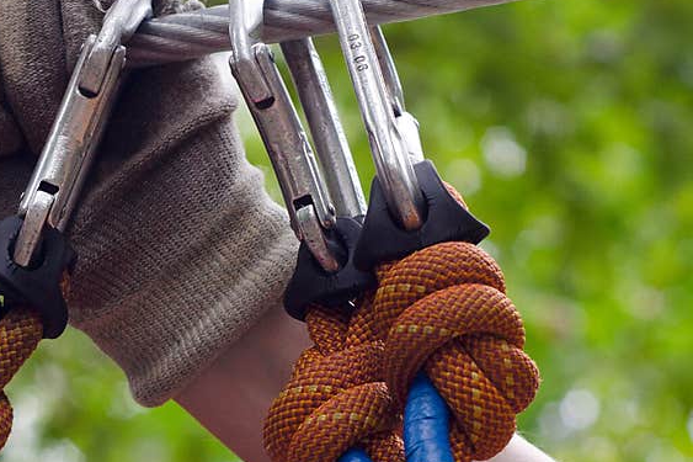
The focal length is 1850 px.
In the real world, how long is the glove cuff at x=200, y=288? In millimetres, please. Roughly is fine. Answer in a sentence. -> At its longest, the glove cuff at x=200, y=288 measures roughly 70 millimeters.
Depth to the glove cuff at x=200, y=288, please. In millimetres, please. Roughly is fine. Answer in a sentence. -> Relative to the camera, the glove cuff at x=200, y=288 sits at a depth of 570 millimeters.
